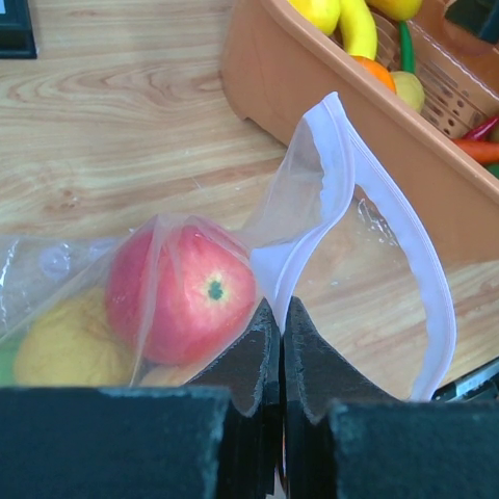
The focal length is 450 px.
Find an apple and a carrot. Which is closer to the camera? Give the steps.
Apple: pixel (182, 285), depth: about 22.7 cm
Carrot: pixel (488, 153), depth: about 45.4 cm
Comparison: 22.7 < 45.4
Closer to the camera: apple
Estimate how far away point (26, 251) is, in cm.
34.7
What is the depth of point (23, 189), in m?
0.356
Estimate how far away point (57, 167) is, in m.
0.368
